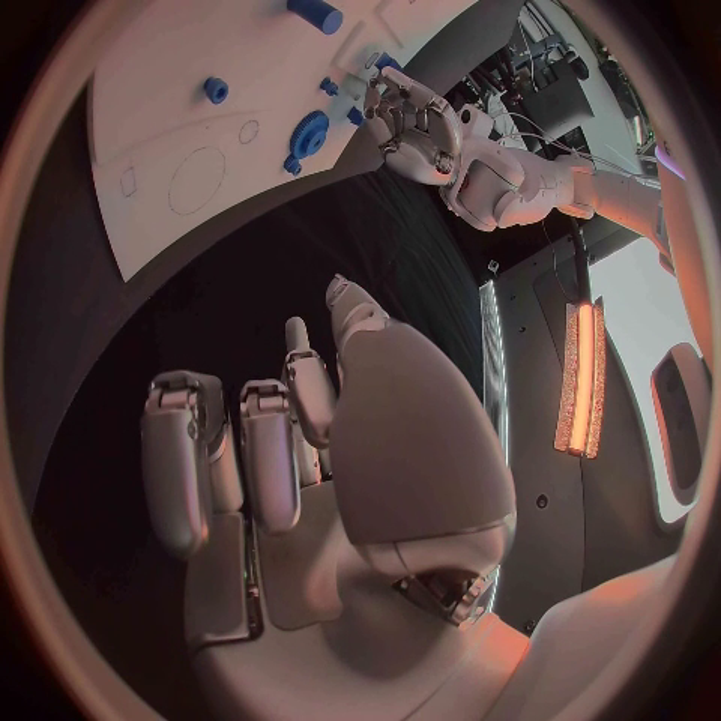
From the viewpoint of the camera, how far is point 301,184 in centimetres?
34.1

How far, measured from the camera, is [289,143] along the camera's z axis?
0.644 feet

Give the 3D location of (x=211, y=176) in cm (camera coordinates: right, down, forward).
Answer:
(-14.3, -14.5, 13.8)

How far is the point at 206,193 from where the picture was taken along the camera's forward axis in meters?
0.149

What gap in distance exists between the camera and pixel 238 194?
0.197 meters

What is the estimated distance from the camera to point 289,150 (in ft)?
0.689

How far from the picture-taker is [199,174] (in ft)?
0.404

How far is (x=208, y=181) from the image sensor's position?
0.455 feet

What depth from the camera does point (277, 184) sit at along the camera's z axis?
0.828 feet

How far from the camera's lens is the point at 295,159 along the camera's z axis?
22.1 cm
